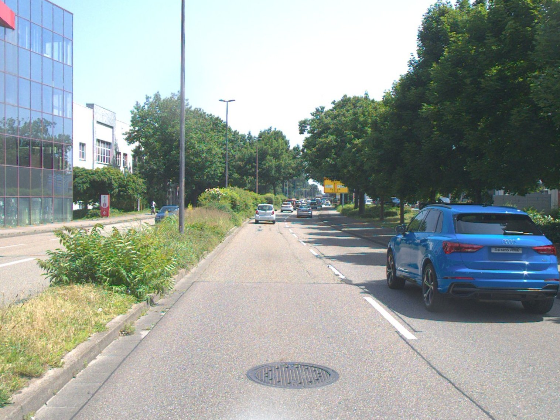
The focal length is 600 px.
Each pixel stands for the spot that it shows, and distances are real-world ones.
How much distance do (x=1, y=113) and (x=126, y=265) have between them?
1648 inches

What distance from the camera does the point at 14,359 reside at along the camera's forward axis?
503 centimetres

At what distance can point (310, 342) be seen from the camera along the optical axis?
22.5 feet

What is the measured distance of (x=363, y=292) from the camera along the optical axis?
1106cm

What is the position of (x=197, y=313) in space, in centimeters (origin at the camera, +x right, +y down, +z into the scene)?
(-119, 142, 861)

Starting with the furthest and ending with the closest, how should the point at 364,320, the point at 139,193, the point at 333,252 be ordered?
the point at 139,193
the point at 333,252
the point at 364,320

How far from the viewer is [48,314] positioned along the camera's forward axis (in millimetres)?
6337

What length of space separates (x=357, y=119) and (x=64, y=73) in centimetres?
2621

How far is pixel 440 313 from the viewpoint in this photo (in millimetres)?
8923

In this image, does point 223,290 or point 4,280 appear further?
point 4,280

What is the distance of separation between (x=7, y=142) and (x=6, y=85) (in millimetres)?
4161

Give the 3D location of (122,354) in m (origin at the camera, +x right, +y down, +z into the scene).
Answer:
(-1.64, 1.44, 6.23)

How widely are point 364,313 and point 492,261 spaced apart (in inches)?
82.5

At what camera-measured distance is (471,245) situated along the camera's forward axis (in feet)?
25.7

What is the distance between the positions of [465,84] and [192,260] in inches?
413

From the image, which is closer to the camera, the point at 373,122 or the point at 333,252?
the point at 333,252

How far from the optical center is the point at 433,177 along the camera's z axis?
2670 cm

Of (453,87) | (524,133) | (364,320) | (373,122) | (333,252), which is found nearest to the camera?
(364,320)

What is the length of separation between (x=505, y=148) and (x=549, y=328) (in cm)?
1266

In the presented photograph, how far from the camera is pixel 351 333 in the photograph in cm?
750

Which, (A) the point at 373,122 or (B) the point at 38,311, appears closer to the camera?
(B) the point at 38,311

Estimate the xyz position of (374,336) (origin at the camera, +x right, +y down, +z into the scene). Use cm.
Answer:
(116, 146, 726)

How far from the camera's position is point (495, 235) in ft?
25.3
